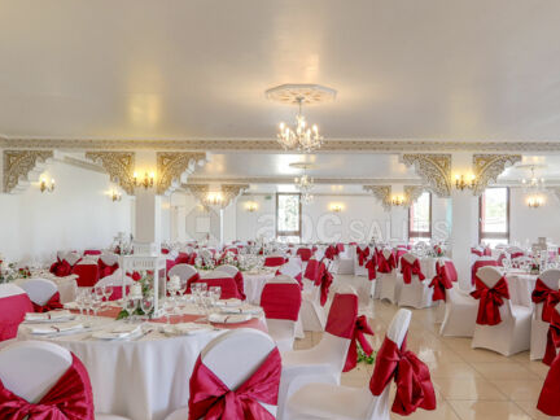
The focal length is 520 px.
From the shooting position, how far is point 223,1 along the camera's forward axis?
11.7 feet

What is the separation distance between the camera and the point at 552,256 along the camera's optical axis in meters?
8.67

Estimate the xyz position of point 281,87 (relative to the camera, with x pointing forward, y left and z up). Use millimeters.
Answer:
(5519, -30, 1284)

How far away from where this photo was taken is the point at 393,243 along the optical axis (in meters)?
14.9

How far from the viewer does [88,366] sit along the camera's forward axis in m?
2.65

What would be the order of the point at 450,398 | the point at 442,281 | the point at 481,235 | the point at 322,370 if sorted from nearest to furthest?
the point at 322,370
the point at 450,398
the point at 442,281
the point at 481,235

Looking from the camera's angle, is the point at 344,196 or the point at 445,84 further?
the point at 344,196

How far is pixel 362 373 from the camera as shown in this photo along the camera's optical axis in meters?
4.77

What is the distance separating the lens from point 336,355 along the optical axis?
10.6 feet

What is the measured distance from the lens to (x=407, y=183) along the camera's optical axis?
628 inches

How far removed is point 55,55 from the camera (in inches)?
189

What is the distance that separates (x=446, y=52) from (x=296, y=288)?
2421 millimetres

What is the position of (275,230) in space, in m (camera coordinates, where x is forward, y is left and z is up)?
(19.47, 0.14, -0.77)

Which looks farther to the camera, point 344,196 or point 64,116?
point 344,196

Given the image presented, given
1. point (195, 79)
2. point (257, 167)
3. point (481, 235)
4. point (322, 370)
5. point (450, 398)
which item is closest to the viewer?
point (322, 370)

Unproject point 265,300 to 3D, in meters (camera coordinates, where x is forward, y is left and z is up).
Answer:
(4.30, 0.12, -0.75)

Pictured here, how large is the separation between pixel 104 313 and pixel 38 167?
21.7ft

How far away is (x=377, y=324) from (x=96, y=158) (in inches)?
237

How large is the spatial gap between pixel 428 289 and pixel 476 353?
360 centimetres

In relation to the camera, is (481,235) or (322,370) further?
(481,235)

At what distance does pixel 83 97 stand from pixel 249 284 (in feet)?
9.89

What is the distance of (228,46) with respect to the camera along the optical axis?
4.43 m

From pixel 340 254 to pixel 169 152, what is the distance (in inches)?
251
